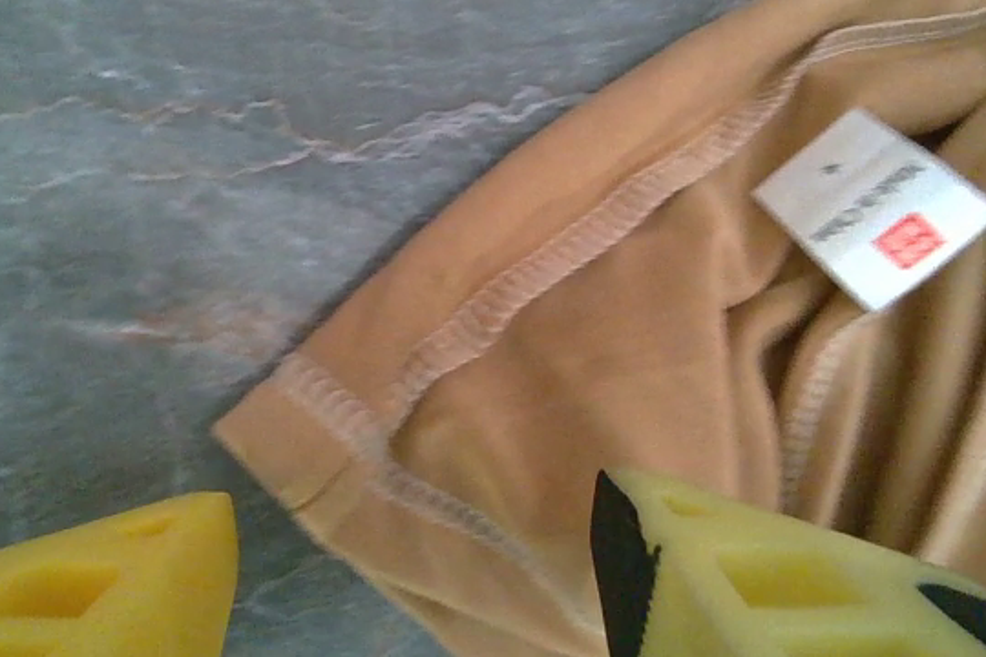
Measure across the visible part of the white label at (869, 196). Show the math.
Actual span: about 3.2 cm
Edges: (816, 139), (937, 269)
Span in pixels = sqrt((937 - 816)^2 + (269 - 139)^2) = 178 px
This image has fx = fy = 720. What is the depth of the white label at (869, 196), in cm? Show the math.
Depth = focal length * actual span / span in pixels = 720 * 3.2 / 178 = 12.9 cm
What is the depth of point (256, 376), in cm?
11.3
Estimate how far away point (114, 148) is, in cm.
10.7
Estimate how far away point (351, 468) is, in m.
0.114
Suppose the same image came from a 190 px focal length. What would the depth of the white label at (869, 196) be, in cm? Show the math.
Depth = focal length * actual span / span in pixels = 190 * 3.2 / 178 = 3.4 cm
